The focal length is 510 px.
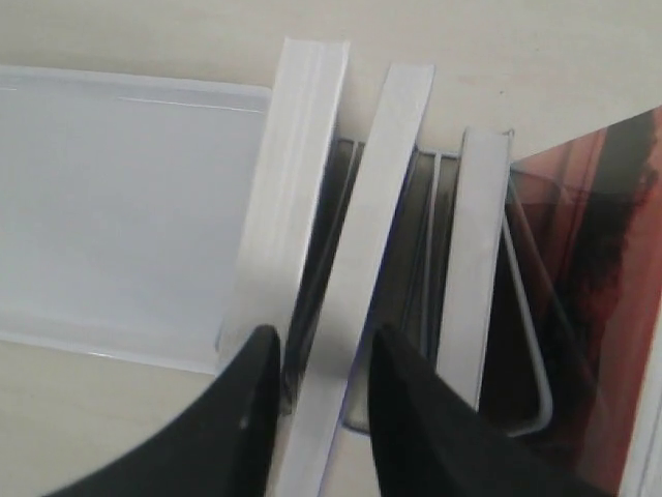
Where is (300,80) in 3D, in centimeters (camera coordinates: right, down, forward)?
(-0.8, -3.9, 13.6)

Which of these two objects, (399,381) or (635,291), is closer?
(399,381)

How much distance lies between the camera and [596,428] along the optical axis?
0.441 feet

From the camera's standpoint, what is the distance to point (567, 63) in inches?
12.68

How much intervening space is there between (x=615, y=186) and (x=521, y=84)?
0.636ft

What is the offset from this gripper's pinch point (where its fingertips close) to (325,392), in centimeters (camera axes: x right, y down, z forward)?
(0.0, 1.1, 1.2)

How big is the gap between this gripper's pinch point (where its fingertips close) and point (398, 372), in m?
0.03

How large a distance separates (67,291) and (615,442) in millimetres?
357

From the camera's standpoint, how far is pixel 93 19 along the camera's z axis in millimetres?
369

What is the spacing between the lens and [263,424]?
3.69 inches

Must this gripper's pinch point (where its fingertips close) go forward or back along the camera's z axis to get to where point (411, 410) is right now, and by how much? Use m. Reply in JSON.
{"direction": "back", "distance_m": 0.038}

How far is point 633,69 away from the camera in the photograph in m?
0.32

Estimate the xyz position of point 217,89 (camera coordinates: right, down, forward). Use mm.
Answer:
(-77, -94, 352)

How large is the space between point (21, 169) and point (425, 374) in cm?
37.9

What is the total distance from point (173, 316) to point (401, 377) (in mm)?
296

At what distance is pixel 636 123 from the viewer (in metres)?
0.15

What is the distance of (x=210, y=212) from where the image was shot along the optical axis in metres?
0.35

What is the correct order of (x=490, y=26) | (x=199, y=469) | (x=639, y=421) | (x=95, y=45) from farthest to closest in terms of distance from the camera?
(x=95, y=45), (x=490, y=26), (x=639, y=421), (x=199, y=469)

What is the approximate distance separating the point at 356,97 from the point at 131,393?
0.26 metres

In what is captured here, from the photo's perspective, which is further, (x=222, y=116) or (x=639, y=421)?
(x=222, y=116)

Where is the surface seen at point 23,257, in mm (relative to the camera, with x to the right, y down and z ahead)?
(-224, 22, 376)

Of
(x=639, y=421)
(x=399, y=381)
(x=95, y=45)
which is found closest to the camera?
(x=399, y=381)

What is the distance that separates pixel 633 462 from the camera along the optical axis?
120 millimetres

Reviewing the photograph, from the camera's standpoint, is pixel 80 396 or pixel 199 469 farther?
pixel 80 396

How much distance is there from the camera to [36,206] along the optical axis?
1.229 ft

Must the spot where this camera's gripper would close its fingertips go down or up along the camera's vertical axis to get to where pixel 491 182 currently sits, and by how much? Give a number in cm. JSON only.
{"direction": "up", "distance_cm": 4.3}

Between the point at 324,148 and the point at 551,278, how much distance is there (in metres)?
0.11
